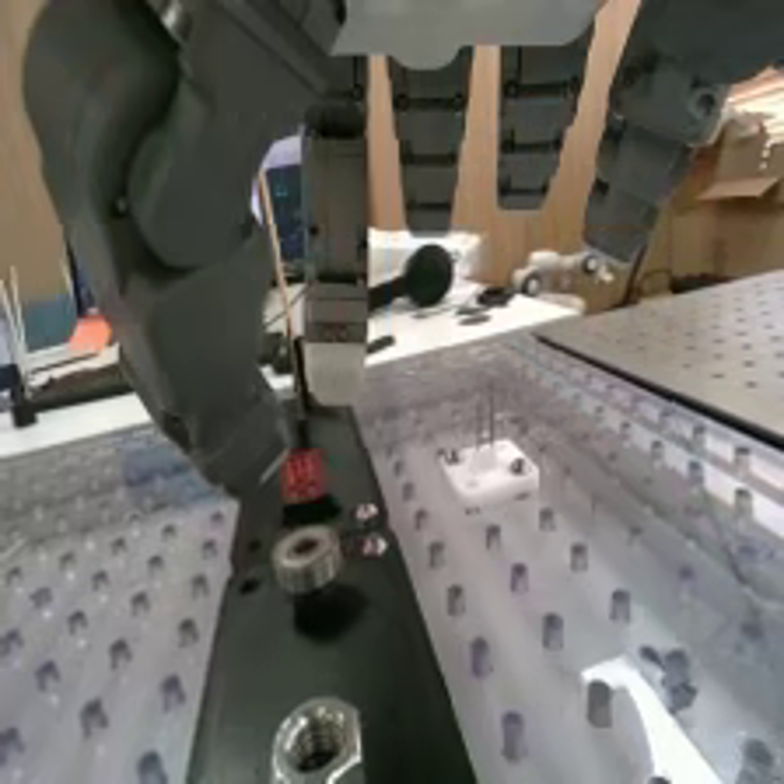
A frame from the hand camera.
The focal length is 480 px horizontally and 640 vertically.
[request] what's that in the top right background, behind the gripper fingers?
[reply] a cardboard box
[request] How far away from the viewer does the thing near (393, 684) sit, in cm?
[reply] 13.4 centimeters.
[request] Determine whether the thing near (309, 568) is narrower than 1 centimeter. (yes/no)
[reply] No.
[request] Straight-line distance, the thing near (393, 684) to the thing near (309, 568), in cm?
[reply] 4.0 centimeters.
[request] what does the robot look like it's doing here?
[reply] It seems to be using a small red-and-black tool, possibly a brush, on or near a metal ring on a dark bar.
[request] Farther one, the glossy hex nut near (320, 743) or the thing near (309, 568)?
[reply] The thing near (309, 568).
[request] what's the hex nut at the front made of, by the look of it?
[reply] It looks like shiny metal.
